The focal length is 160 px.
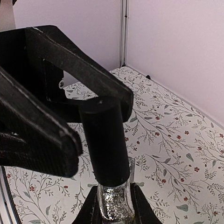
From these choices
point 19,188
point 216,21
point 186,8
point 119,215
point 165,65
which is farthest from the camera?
point 165,65

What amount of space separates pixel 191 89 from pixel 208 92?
3.22 inches

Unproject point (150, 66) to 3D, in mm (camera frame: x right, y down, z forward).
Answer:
(192, -221, 746)

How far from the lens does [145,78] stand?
755 mm

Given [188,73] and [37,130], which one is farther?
[188,73]

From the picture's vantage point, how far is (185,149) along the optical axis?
44.6 cm

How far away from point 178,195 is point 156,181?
2.82 inches

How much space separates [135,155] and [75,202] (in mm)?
208

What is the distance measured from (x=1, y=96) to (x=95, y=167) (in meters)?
0.043

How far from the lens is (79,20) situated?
2.011 feet

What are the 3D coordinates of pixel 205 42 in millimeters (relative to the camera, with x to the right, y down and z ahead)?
(335, -250, 463)

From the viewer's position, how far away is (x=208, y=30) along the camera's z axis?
1.420 ft

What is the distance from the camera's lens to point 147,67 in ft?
2.521

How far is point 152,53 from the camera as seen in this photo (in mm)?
697

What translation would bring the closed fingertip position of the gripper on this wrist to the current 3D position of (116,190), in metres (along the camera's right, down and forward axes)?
(0.000, -0.018, -0.031)

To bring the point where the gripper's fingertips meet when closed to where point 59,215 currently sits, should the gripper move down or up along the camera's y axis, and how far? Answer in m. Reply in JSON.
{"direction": "down", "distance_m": 0.192}

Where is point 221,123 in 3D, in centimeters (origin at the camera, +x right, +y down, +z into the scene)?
(43.4, 4.8, 53.0)

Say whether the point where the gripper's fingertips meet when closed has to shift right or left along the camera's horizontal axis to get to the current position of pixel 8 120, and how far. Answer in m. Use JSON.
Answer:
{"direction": "left", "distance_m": 0.038}

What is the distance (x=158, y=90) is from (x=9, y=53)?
0.656 metres

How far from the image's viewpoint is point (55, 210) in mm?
317

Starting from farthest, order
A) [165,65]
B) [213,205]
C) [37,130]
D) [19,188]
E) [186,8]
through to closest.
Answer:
1. [165,65]
2. [186,8]
3. [19,188]
4. [213,205]
5. [37,130]

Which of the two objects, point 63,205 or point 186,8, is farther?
point 186,8

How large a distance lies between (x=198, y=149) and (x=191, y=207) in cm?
19.1

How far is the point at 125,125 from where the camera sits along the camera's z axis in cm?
52.7

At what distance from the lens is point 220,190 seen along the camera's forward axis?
0.334 meters

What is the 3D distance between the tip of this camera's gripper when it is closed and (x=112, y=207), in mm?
27

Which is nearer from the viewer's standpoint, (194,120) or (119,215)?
(119,215)
